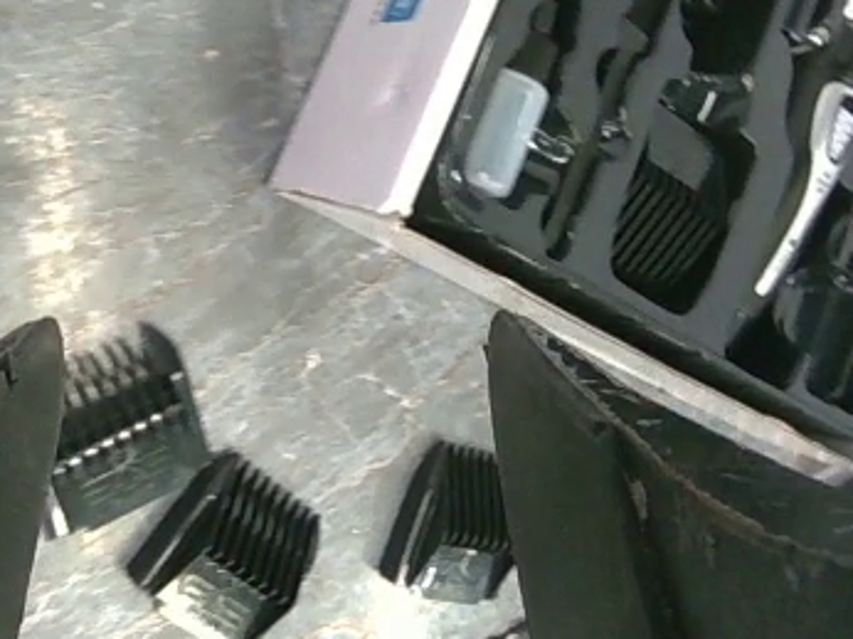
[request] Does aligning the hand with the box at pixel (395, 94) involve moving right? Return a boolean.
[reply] True
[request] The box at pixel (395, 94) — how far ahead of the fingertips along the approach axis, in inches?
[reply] 3.7in.
